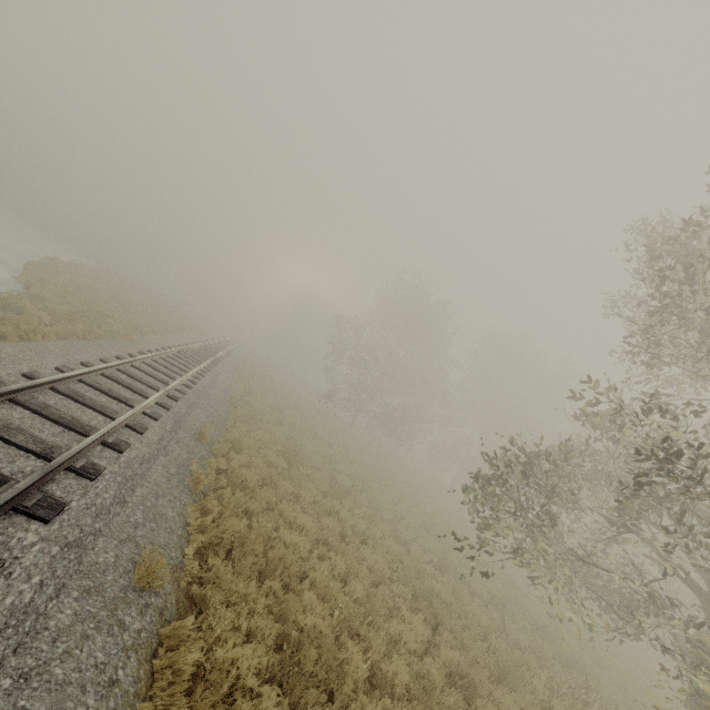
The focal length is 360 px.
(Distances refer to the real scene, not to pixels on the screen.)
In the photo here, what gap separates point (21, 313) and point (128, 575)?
1233 cm

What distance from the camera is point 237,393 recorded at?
18188mm

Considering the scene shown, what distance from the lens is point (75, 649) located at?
129 inches

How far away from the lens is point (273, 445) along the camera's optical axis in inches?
547

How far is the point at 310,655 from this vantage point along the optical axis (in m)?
4.71

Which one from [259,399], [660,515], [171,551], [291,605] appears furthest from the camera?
[259,399]

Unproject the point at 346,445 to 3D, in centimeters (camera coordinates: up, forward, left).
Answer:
(-656, 2575, 60)

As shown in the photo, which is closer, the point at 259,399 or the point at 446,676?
the point at 446,676

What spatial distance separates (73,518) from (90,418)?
3.20m

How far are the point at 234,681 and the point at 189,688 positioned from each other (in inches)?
19.7

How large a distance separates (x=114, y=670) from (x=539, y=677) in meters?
9.84

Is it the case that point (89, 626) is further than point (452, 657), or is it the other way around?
point (452, 657)

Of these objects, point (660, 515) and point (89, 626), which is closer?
point (89, 626)

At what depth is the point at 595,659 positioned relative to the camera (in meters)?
12.8

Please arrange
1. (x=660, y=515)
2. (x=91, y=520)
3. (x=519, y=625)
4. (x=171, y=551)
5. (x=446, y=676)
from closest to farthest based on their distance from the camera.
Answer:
(x=91, y=520)
(x=171, y=551)
(x=446, y=676)
(x=660, y=515)
(x=519, y=625)

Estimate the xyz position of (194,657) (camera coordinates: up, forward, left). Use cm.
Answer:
(-346, 406, 183)

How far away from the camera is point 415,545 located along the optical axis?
13.2 metres

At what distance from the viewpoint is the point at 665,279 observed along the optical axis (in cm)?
714

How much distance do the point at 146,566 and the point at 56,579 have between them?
875 mm
